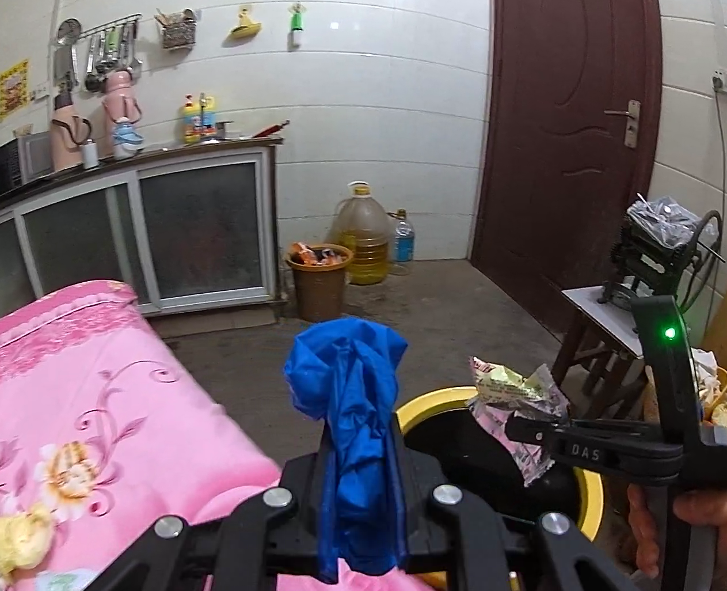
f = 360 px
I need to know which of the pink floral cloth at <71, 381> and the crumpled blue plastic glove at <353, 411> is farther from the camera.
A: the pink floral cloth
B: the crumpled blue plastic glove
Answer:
A
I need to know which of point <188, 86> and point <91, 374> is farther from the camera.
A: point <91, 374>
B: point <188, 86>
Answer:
B
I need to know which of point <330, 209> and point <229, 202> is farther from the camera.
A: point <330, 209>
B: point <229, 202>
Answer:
A
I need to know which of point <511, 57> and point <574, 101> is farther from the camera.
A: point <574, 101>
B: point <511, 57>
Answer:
B
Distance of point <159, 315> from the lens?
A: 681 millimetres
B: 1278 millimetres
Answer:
B
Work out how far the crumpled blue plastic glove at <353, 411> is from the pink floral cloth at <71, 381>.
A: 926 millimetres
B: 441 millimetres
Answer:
B
